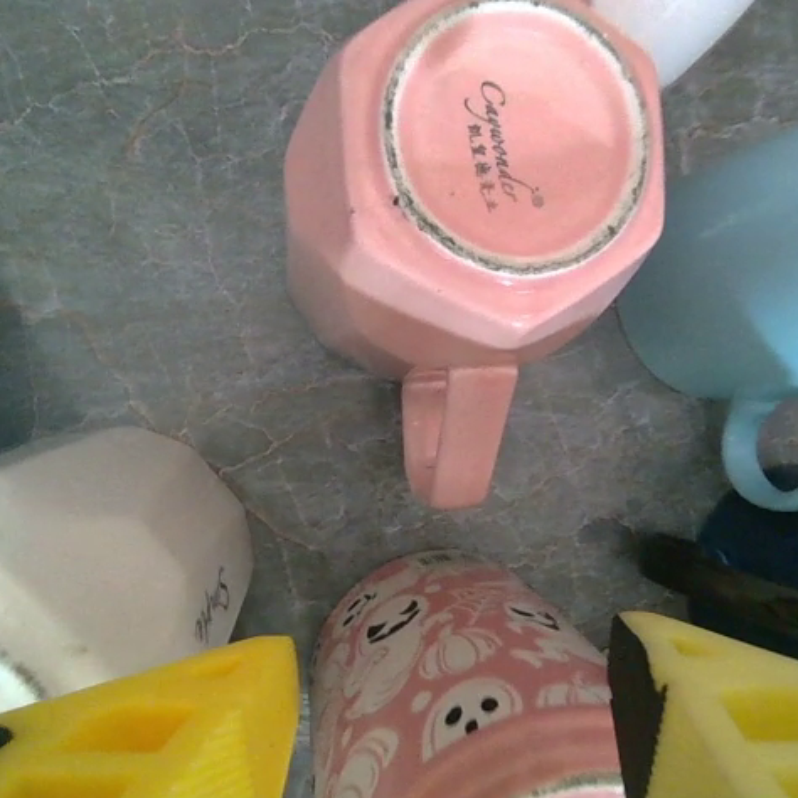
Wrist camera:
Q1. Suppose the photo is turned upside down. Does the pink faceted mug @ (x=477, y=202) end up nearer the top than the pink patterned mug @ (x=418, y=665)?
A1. No

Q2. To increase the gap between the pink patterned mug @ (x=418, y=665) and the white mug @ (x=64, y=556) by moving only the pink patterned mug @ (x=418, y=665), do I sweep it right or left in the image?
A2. Right

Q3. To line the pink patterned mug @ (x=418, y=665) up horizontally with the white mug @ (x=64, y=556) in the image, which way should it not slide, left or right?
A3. Right

